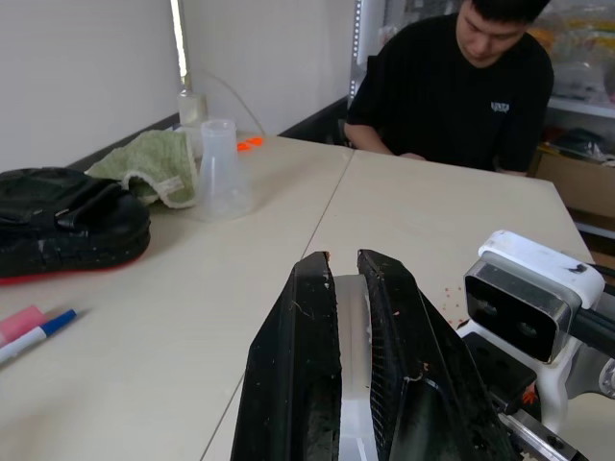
- For this photo, is the spot at pixel [551, 258] or the spot at pixel [581, 373] closer to the camera?
- the spot at pixel [551, 258]
- In this picture, how far from the camera is the spot at pixel [501, 253]? In metres, please.
- about 0.158m
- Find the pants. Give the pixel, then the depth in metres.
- not in view
- What's the range from the camera to the person seen at [461, 86]? In metres, please.
- about 0.952m
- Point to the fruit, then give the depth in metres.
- no fruit in this image
